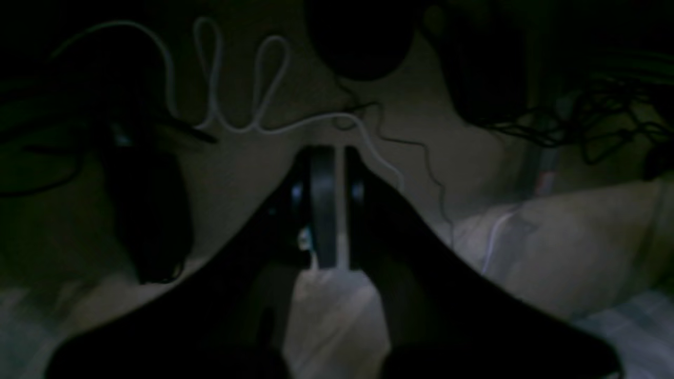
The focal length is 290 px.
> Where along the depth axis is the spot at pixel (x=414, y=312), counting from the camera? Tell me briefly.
6.4 centimeters or so.
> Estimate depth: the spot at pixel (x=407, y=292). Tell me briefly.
6.6 centimeters from the camera.
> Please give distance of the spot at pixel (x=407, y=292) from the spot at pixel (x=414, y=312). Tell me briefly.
Looks like 0.4 centimeters.
